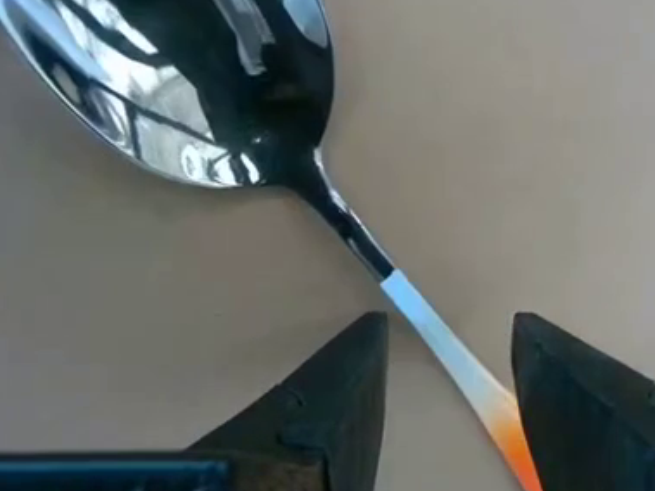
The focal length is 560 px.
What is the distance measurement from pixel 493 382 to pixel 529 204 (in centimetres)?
5.3

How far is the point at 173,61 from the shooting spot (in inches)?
3.99

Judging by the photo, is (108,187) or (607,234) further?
(607,234)

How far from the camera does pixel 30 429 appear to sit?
117mm

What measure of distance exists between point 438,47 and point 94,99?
0.213ft

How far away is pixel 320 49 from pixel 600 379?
7.5 centimetres

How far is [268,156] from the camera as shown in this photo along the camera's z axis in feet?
0.367

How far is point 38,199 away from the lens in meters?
0.101

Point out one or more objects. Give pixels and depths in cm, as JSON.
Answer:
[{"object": "spoon", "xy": [187, 63], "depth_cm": 10.2}]

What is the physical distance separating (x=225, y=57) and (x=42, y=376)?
6.9 cm

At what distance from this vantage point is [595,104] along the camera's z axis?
131 millimetres

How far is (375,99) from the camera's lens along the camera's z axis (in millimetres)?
113

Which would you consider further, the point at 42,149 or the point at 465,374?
the point at 465,374

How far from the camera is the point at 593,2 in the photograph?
0.120 m

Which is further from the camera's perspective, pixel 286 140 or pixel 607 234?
pixel 607 234

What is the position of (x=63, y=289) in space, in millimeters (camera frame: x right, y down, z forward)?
(-48, 8, 108)

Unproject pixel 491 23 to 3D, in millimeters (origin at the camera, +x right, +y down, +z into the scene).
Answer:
(35, -47, 114)

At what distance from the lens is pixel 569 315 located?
156 mm
